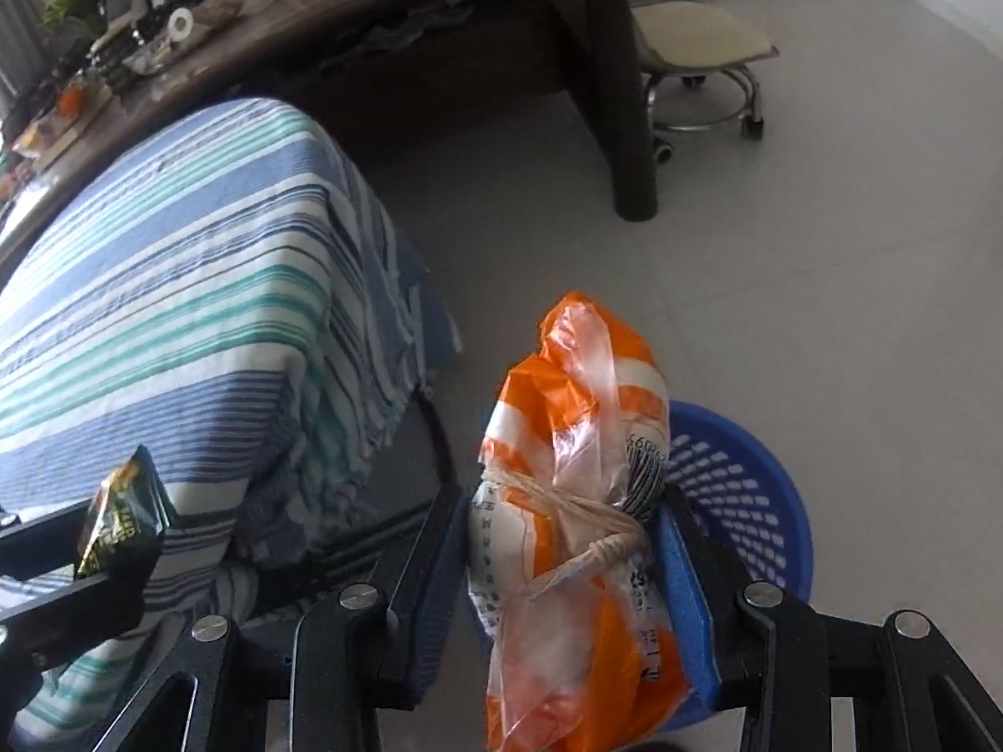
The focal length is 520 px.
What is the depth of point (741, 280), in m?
0.744
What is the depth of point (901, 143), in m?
0.860
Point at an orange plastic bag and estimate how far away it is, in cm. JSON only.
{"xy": [586, 674], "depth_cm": 9.0}
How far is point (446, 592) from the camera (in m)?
0.091
